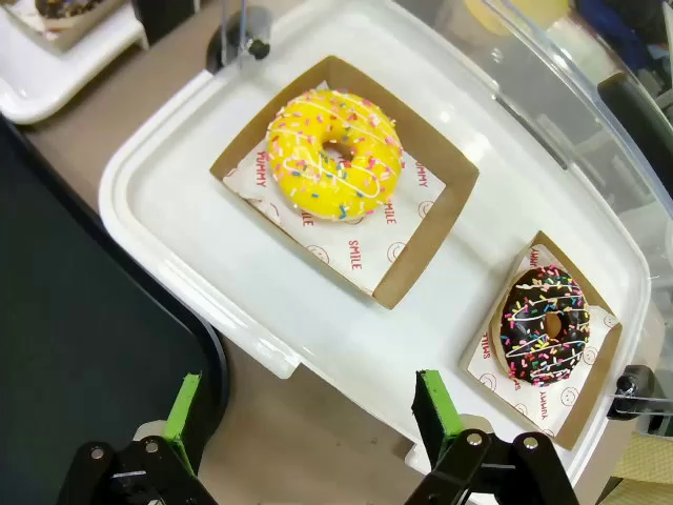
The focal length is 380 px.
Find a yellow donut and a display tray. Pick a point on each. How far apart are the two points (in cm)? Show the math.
Yellow donut: at (330, 188), depth ≈ 22.9 cm
Display tray: at (202, 241), depth ≈ 24.0 cm
Offset in the image plane ≈ 9.0 cm
Depth offset = 24.0 − 22.9 = 1.1 cm
Total distance = √(offset in the image plane² + depth offset²) = √(9.0² + 1.1²) = 9.1 cm
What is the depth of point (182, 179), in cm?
24.3
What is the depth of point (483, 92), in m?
0.308
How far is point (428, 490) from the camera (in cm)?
7.3
